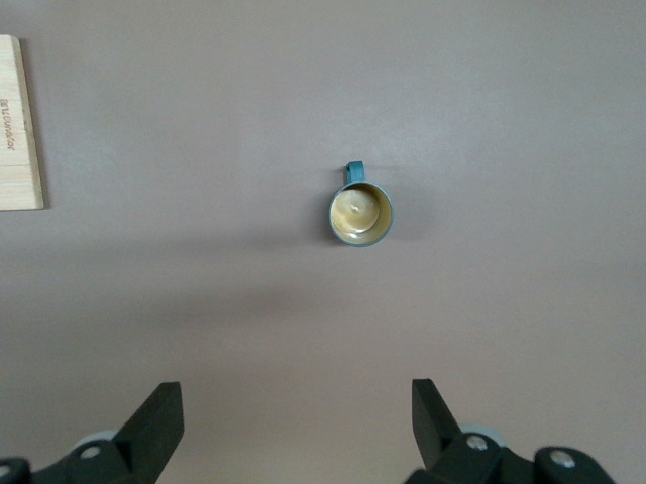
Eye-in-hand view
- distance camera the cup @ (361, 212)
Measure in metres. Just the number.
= 0.580
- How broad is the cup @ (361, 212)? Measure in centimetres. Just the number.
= 9.3
